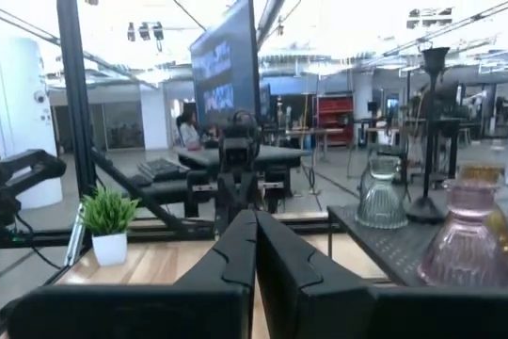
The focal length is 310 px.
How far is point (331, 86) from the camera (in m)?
4.682
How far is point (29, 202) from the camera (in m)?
3.486
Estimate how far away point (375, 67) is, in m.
4.625
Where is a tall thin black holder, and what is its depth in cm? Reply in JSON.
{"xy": [425, 213], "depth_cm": 42.0}
